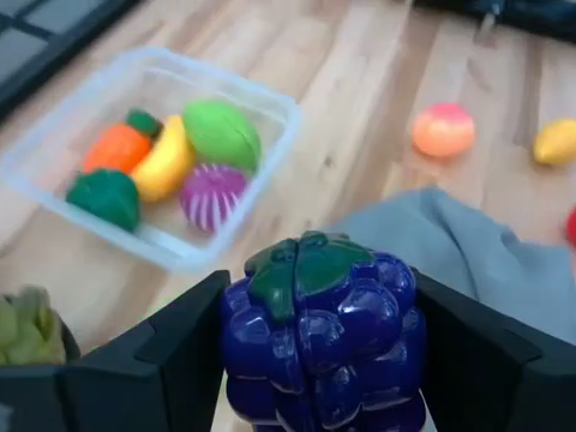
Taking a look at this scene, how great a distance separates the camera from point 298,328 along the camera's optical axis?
0.072 m

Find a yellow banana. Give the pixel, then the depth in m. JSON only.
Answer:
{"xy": [166, 162], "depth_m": 0.311}

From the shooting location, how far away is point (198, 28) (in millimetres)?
465

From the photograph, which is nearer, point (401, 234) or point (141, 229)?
point (401, 234)

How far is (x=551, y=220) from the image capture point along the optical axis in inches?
14.06

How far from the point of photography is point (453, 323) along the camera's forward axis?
7.7 cm

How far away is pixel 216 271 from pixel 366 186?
0.881ft

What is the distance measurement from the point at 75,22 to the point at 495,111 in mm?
479

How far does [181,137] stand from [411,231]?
19.8 cm

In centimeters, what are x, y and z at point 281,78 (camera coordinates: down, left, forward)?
(-15.1, 0.8, 42.9)

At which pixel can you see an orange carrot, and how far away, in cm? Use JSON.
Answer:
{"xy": [114, 148], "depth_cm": 30.8}

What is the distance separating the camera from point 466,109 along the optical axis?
16.83 inches

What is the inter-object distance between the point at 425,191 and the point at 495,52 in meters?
0.279

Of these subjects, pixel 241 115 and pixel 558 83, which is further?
pixel 558 83

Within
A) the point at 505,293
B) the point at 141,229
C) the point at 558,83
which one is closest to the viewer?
the point at 505,293

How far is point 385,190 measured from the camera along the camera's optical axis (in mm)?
360

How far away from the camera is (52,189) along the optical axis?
327 millimetres

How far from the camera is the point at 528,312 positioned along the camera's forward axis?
0.769 ft

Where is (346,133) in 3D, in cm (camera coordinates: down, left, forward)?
(-8.2, -5.8, 39.3)
